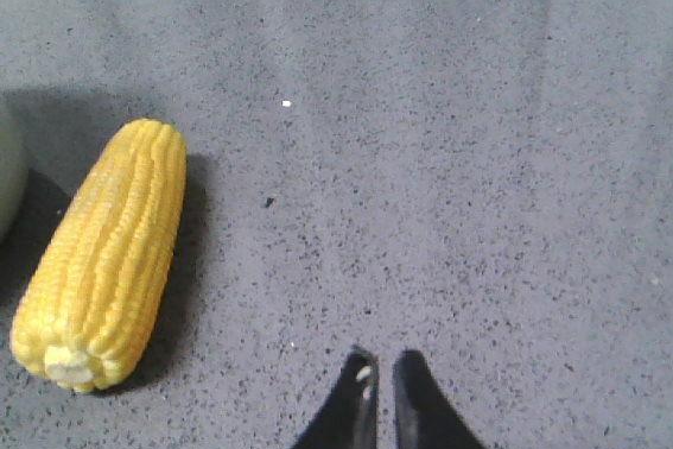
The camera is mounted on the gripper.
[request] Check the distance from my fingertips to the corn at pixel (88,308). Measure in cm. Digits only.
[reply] 15.1
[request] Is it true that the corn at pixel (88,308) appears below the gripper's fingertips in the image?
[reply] no
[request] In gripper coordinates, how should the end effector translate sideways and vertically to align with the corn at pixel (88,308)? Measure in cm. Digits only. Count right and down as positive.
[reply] (-11.0, 3.2)
